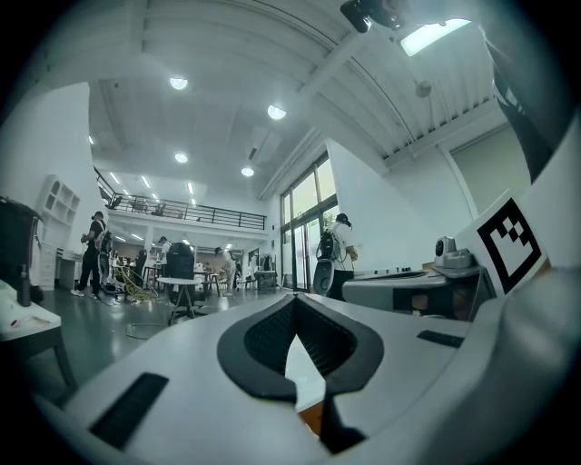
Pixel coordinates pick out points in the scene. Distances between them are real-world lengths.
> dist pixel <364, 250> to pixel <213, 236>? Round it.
My estimate is 5.7 metres.
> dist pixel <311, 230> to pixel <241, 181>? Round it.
My estimate is 4.4 metres.
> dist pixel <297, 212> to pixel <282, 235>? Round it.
My estimate is 1.3 metres.
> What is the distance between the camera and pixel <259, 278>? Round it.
4.8 metres from the camera.
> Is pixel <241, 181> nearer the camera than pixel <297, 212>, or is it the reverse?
Pretty sure it's pixel <297, 212>.
